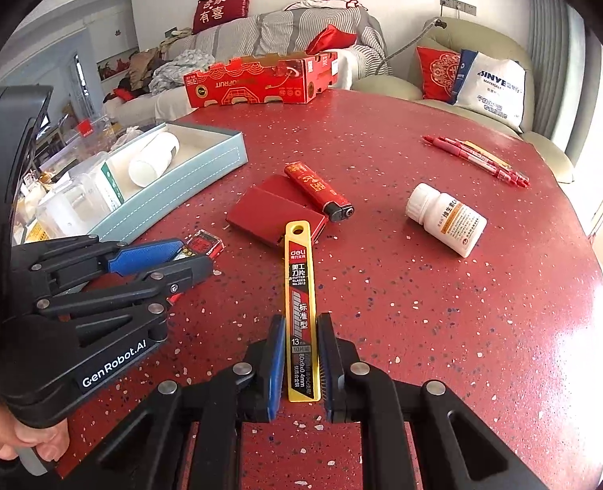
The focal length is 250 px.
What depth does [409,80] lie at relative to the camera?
3.618 ft

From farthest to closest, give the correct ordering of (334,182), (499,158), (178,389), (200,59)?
(200,59), (499,158), (334,182), (178,389)

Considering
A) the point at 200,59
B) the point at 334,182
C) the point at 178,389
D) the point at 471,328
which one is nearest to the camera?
the point at 178,389

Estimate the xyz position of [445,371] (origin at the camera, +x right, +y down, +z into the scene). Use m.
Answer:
(0.078, 0.067, 0.103)

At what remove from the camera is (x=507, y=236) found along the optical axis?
164mm

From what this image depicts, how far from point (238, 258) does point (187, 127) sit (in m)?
0.24

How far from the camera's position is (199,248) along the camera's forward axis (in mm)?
159

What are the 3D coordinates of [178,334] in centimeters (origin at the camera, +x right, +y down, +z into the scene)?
(-7.4, 5.2, 12.7)

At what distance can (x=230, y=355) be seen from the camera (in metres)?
0.12

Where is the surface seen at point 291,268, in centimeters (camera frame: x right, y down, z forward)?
(-0.6, 1.3, 13.2)

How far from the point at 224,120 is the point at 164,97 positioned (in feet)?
5.27

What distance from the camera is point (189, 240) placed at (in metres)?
0.16

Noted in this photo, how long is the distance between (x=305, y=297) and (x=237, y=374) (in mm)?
57

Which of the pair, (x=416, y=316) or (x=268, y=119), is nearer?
(x=416, y=316)

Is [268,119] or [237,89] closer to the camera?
[268,119]

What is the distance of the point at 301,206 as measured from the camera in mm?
166

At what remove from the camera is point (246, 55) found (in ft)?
4.66

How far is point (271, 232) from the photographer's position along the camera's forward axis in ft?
0.53

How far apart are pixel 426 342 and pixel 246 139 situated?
30.1cm

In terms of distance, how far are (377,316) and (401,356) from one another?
1.06 inches

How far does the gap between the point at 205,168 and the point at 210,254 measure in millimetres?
100

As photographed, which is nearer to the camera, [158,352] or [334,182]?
[158,352]

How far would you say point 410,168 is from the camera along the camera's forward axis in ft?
0.77
